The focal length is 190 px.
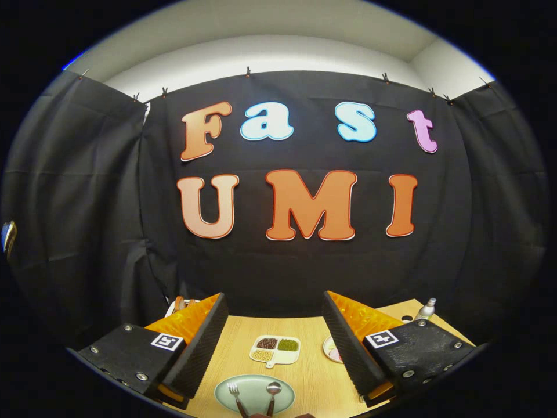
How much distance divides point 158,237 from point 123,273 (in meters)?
0.308

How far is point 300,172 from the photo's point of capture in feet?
2.448

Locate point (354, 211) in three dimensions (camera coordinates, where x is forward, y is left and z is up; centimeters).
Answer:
(73.2, -31.0, -0.7)

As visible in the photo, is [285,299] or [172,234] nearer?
[285,299]

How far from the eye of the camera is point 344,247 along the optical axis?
2.447ft

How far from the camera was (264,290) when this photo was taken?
2.610 feet

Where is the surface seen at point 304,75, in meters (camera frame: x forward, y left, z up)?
(0.737, -0.139, 0.793)

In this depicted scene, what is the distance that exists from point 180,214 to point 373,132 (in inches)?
39.47

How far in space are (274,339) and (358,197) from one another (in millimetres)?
706

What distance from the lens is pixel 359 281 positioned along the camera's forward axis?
751 millimetres

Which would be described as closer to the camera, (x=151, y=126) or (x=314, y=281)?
(x=314, y=281)

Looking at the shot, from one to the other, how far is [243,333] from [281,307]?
0.886 ft

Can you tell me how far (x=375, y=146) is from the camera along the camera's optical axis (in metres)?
0.711

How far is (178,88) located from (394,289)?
1789 millimetres

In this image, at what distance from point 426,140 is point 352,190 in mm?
548

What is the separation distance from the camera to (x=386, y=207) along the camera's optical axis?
720 millimetres

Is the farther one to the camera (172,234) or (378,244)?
(172,234)

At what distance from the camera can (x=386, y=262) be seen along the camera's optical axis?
736mm

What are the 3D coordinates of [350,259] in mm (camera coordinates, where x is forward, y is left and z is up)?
(747, -310, -243)

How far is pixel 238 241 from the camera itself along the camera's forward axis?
796 millimetres

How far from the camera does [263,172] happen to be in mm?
762
